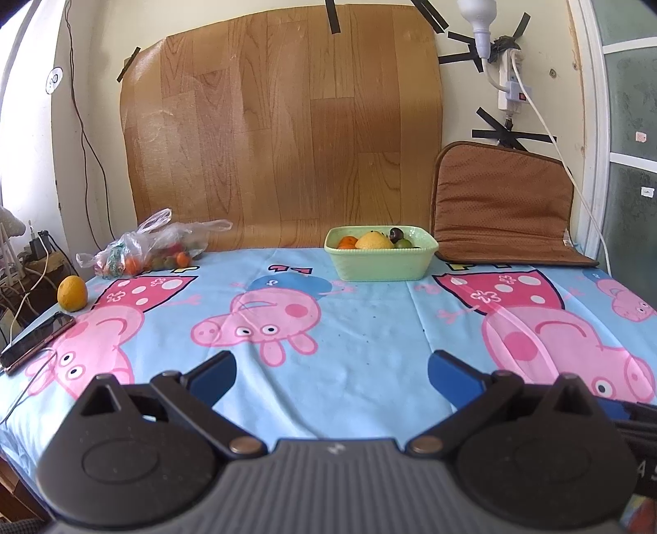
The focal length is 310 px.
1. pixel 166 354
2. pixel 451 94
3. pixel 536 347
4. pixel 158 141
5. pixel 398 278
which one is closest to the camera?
pixel 536 347

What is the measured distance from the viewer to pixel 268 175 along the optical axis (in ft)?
2.014

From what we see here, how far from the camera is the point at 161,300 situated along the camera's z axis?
41.4 centimetres

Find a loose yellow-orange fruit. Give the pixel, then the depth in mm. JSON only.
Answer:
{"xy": [72, 293], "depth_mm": 371}

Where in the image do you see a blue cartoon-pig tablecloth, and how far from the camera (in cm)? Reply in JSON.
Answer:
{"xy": [369, 328], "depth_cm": 33.6}

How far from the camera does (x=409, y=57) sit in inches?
18.90

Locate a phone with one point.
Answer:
[35, 343]

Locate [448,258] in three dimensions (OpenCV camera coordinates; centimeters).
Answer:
(19.9, -4.3, 51.9)

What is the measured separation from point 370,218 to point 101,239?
73.3 centimetres

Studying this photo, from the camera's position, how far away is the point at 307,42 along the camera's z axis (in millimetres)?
480

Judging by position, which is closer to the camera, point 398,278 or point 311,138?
point 398,278

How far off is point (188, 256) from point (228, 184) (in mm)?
191

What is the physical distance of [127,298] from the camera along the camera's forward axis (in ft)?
1.400

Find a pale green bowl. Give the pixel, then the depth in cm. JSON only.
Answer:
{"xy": [381, 258], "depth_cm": 42.2}

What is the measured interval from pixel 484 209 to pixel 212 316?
567mm

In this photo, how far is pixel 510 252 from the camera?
53.0 cm

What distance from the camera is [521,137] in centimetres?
53.6

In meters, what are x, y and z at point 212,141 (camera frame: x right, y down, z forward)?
(-0.274, -0.313, 0.585)

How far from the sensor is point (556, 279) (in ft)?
1.371

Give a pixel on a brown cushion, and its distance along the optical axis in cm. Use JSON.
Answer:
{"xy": [500, 209], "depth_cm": 59.1}

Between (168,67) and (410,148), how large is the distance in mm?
585

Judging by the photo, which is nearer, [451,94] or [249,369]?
[249,369]

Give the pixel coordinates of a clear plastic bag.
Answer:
(158, 246)
